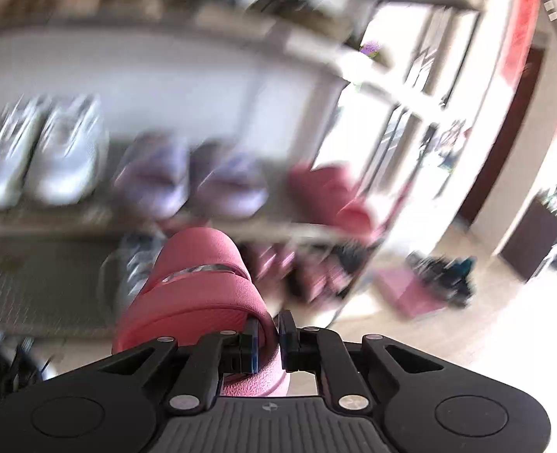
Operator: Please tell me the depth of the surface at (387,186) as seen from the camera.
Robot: about 84.4 cm
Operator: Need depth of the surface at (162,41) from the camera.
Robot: about 45.3 cm
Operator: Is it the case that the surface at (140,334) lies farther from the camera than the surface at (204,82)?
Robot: no
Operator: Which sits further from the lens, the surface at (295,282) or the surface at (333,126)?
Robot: the surface at (333,126)
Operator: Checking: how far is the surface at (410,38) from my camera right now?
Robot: about 64.3 cm
